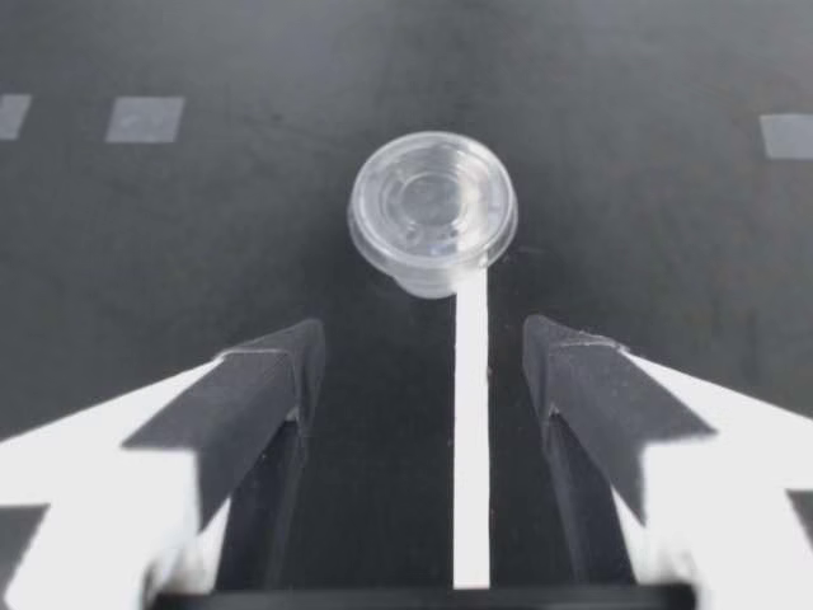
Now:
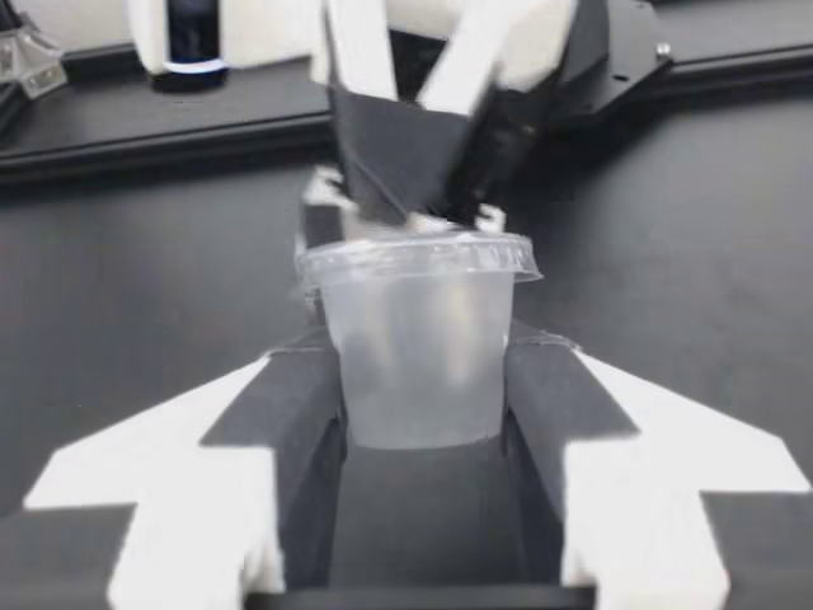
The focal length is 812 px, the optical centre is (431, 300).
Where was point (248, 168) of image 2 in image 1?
out of view
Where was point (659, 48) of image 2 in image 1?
out of view
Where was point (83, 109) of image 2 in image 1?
out of view
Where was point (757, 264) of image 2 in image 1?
out of view
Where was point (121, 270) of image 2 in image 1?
out of view
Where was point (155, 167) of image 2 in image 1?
out of view
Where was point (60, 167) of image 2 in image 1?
out of view
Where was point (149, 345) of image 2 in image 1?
out of view
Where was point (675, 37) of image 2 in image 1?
out of view
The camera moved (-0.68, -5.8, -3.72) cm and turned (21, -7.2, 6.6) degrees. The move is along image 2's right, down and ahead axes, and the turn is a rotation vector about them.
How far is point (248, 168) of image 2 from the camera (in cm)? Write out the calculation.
In image 1: out of view, so can't triangulate
Estimated depth ~ 53.1 cm
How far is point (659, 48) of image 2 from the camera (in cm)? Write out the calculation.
In image 1: out of view, so can't triangulate
Estimated depth ~ 49.9 cm
